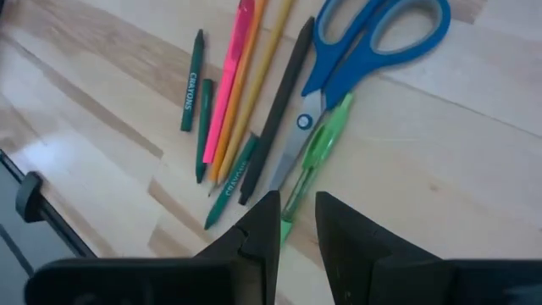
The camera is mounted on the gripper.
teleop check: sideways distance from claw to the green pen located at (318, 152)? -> 0.8 inches to the right
